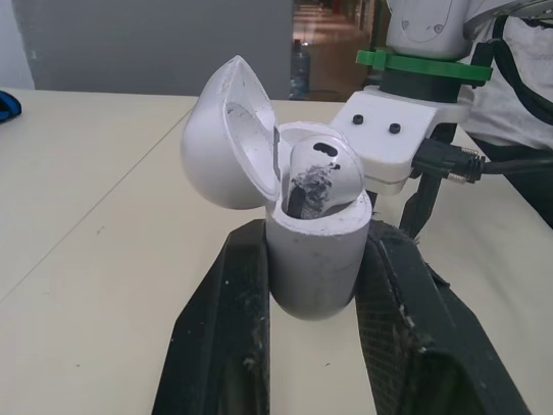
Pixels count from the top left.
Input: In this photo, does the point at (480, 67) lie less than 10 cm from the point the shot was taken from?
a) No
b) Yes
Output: a) No
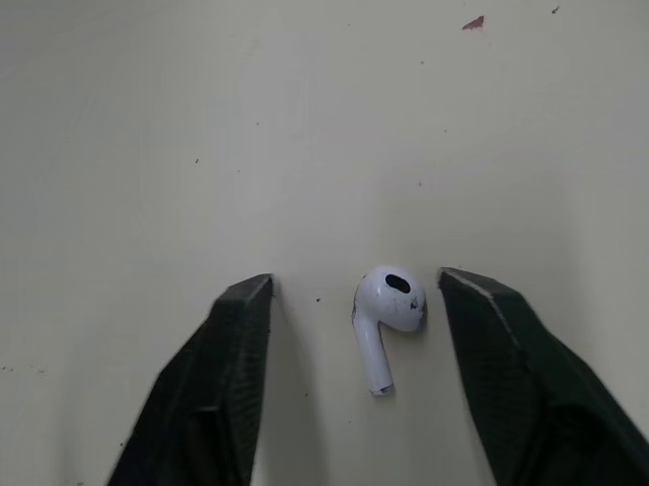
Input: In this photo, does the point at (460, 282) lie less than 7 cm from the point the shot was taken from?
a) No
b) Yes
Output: a) No
